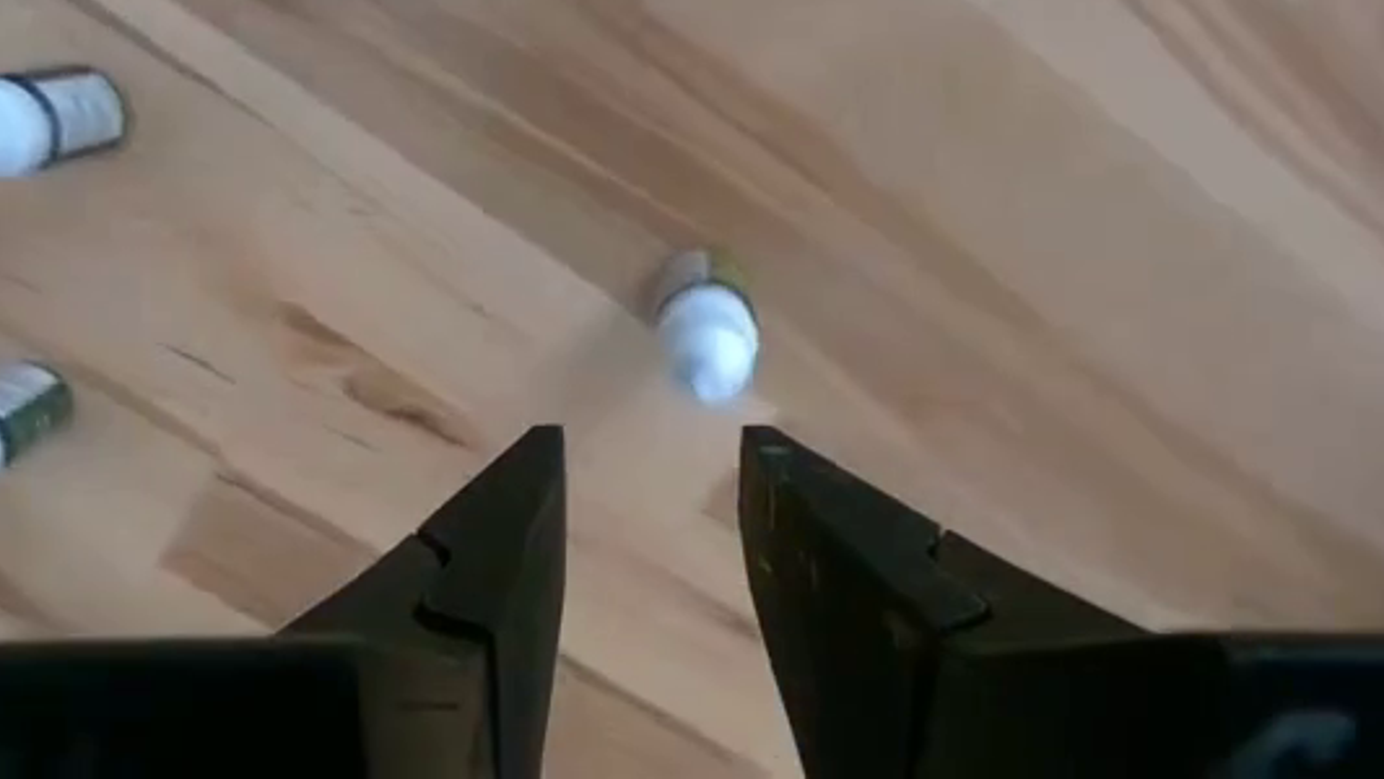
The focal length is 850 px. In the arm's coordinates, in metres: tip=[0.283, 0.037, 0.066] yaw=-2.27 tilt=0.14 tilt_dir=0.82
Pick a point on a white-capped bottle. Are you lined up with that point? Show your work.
White-capped bottle: at (707, 320)
Spot straight below the gripper: (670, 337)
Error right in the picture: about 0.006 m
Error up in the picture: about 0.004 m
Picture right, in the arm's axes = (cos(yaw), sin(yaw)) = (cos(-2.27), sin(-2.27)) = (-0.644, -0.765)
Picture up, in the arm's axes = (-sin(yaw), cos(yaw)) = (0.765, -0.644)
Move = error right * picture right + error up * picture up = 0.006 * (-0.644, -0.765) + 0.004 * (0.765, -0.644) = (-0.001, -0.007) m
Goal = tip + move = (0.283, 0.037) + (-0.001, -0.007) = (0.282, 0.030) m
Length of the move = sqrt((-0.001)^2 + (-0.007)^2) = 0.007 m
Lined up (within 0.02 m)? 0.007 < 0.02, so yes
